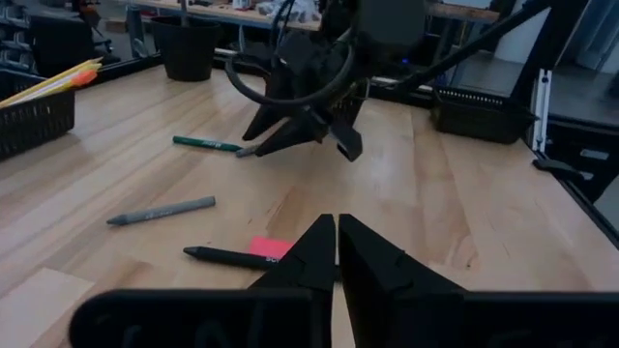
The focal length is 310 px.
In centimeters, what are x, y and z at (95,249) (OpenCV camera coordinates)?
(-16.4, 5.5, 23.5)

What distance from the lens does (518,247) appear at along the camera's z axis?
29.8cm

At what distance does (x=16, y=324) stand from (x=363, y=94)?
427mm

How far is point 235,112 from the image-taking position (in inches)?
19.45

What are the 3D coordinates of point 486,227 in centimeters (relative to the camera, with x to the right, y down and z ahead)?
(17.9, 5.2, 31.9)

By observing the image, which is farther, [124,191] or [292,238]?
[124,191]

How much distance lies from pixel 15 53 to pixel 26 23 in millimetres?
333

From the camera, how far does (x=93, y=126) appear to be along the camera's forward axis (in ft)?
1.30

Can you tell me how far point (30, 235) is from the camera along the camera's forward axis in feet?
0.78

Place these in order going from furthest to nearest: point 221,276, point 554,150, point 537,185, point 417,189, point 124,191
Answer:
point 554,150 → point 537,185 → point 417,189 → point 124,191 → point 221,276

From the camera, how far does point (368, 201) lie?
0.33 metres

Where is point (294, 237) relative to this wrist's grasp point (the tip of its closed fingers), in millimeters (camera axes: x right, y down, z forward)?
(-25, 33, 165)

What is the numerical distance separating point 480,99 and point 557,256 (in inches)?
14.93

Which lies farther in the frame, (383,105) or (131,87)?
(383,105)

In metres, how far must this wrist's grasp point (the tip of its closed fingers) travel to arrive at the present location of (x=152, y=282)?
0.17

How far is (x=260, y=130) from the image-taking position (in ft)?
1.24

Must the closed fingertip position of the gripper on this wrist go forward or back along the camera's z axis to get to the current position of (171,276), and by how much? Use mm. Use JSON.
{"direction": "forward", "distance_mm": 114}

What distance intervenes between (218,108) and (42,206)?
0.917 feet

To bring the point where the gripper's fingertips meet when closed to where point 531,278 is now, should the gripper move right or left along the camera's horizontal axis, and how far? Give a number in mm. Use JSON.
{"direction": "right", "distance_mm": 178}

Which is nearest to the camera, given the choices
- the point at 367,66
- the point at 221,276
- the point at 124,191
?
the point at 221,276

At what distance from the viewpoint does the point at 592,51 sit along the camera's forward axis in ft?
15.16

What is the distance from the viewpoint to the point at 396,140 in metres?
0.48

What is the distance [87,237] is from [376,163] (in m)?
0.31

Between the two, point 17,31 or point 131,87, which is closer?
point 131,87

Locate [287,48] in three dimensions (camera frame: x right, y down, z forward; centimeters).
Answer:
(-2.4, -12.8, 31.2)

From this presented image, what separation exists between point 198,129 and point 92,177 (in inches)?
5.93

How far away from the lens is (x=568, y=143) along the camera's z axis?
0.59 metres
